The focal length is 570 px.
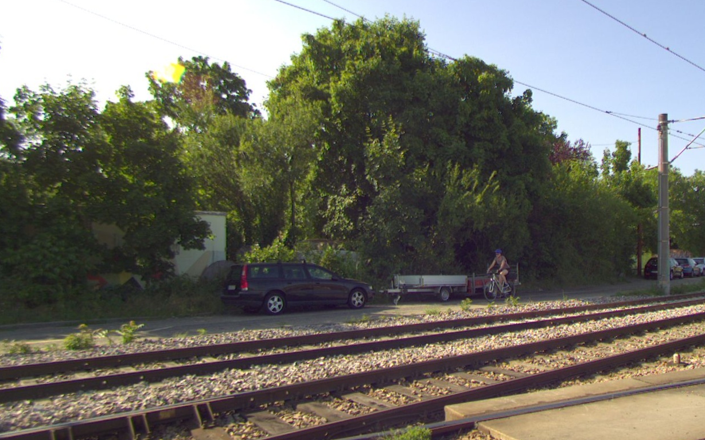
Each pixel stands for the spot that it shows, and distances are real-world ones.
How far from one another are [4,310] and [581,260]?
2512 cm

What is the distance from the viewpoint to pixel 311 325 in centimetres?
1355

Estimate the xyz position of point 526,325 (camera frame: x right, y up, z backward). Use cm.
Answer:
(383, -222, -1205)

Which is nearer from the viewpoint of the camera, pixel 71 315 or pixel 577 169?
pixel 71 315

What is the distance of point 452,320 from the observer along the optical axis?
44.9 feet

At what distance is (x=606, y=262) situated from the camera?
3253cm

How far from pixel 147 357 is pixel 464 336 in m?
5.63

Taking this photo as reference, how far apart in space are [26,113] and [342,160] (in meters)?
12.0

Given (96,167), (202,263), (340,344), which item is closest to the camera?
(340,344)

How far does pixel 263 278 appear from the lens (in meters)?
17.2

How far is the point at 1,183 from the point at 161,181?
3.99 m

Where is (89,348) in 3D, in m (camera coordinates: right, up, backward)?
(-4.36, -2.08, -9.95)

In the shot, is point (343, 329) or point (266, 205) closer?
point (343, 329)

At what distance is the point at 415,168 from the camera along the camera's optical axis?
24.0m

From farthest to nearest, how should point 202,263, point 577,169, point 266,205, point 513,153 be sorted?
point 577,169 → point 513,153 → point 266,205 → point 202,263

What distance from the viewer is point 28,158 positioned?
1661cm

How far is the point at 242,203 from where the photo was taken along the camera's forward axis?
26.4m

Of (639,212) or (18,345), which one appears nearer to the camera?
(18,345)

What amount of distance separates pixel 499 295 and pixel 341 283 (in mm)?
6023

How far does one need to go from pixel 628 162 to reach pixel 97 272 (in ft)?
116

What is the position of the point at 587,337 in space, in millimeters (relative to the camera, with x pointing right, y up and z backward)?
(4385, -2100, -10108)

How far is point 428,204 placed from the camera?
2401cm

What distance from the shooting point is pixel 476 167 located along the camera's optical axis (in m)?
24.2
